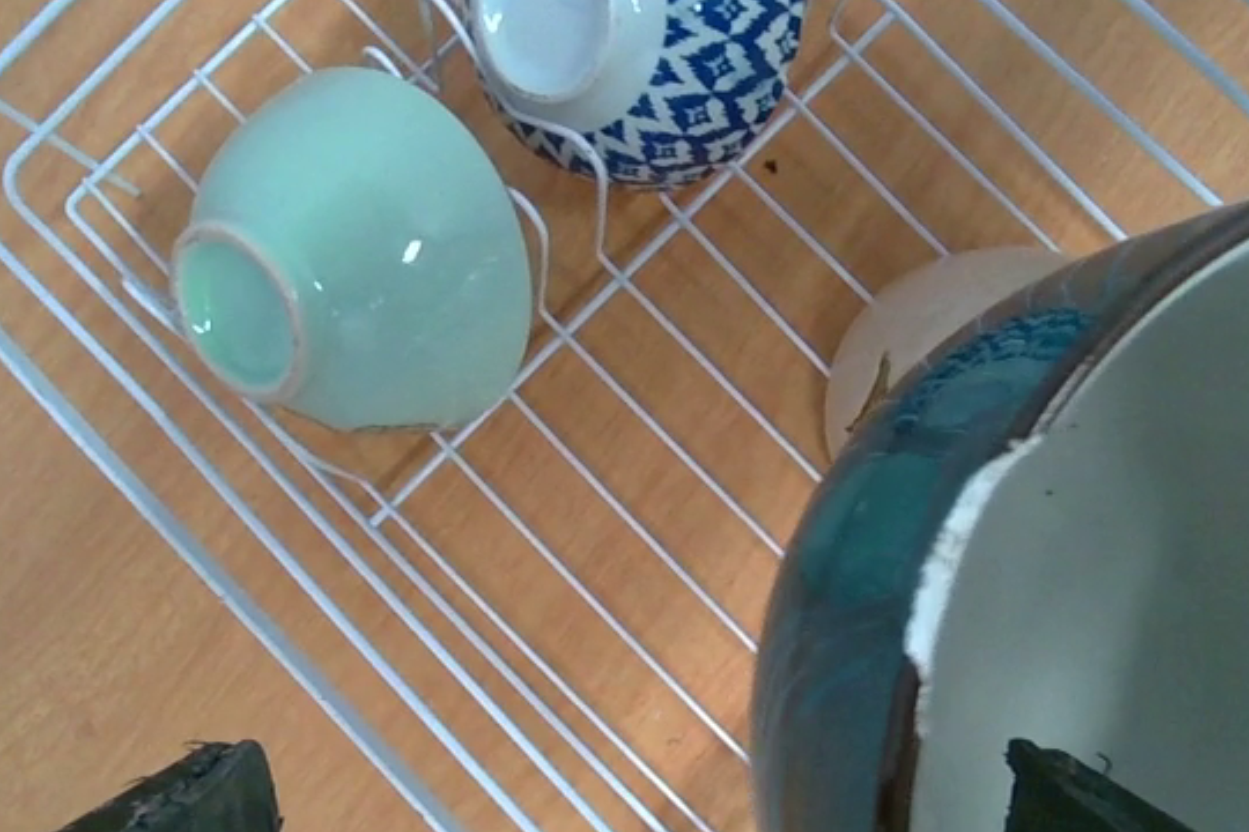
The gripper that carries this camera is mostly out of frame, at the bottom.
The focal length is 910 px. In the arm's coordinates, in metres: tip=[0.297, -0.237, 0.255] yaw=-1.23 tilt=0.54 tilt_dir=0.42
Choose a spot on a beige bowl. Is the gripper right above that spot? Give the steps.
Beige bowl: pixel (937, 299)
Going straight down, the gripper lands at: (663, 624)
Gap right in the picture ≈ 0.087 m
Gap up in the picture ≈ 0.109 m
Picture right, in the arm's axes = (cos(yaw), sin(yaw)) = (cos(-1.23), sin(-1.23)) = (0.334, -0.942)
Picture up, in the arm's axes = (-sin(yaw), cos(yaw)) = (0.942, 0.334)
Move = gap right × picture right + gap up × picture up = 0.087 × (0.334, -0.942) + 0.109 × (0.942, 0.334) = (0.132, -0.046) m
New position = tip + move = (0.297, -0.237) + (0.132, -0.046) = (0.429, -0.283) m
Distance to move = √(0.132² + (-0.046)²) = 0.140 m
Lined up (within 0.02 m)? 0.140 ≥ 0.02, so no
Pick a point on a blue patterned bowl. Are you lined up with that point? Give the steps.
Blue patterned bowl: pixel (648, 42)
Going straight down, the gripper lands at: (663, 624)
Gap right in the picture ≈ -0.005 m
Gap up in the picture ≈ 0.172 m
Picture right, in the arm's axes = (cos(yaw), sin(yaw)) = (cos(-1.23), sin(-1.23)) = (0.334, -0.942)
Picture up, in the arm's axes = (-sin(yaw), cos(yaw)) = (0.942, 0.334)
Move = gap right × picture right + gap up × picture up = -0.005 × (0.334, -0.942) + 0.172 × (0.942, 0.334) = (0.160, 0.062) m
New position = tip + move = (0.297, -0.237) + (0.160, 0.062) = (0.457, -0.175) m
Distance to move = √(0.160² + 0.062²) = 0.172 m
Lined up (within 0.02 m)? 0.172 ≥ 0.02, so no
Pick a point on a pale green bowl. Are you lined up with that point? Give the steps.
Pale green bowl: pixel (350, 276)
Going straight down, the gripper lands at: (663, 624)
Gap right in the picture ≈ -0.085 m
Gap up in the picture ≈ 0.101 m
Picture right, in the arm's axes = (cos(yaw), sin(yaw)) = (cos(-1.23), sin(-1.23)) = (0.334, -0.942)
Picture up, in the arm's axes = (-sin(yaw), cos(yaw)) = (0.942, 0.334)
Move = gap right × picture right + gap up × picture up = -0.085 × (0.334, -0.942) + 0.101 × (0.942, 0.334) = (0.067, 0.114) m
New position = tip + move = (0.297, -0.237) + (0.067, 0.114) = (0.364, -0.123) m
Distance to move = √(0.067² + 0.114²) = 0.132 m
Lined up (within 0.02 m)? 0.132 ≥ 0.02, so no
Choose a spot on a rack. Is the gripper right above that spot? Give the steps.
Rack: pixel (690, 315)
Going straight down, the gripper lands at: (663, 624)
Gap right in the picture ≈ 0.009 m
Gap up in the picture ≈ 0.118 m
Picture right, in the arm's axes = (cos(yaw), sin(yaw)) = (cos(-1.23), sin(-1.23)) = (0.334, -0.942)
Picture up, in the arm's axes = (-sin(yaw), cos(yaw)) = (0.942, 0.334)
Move = gap right × picture right + gap up × picture up = 0.009 × (0.334, -0.942) + 0.118 × (0.942, 0.334) = (0.114, 0.031) m
New position = tip + move = (0.297, -0.237) + (0.114, 0.031) = (0.411, -0.206) m
Distance to move = √(0.114² + 0.031²) = 0.118 m
Lined up (within 0.02 m)? 0.118 ≥ 0.02, so no
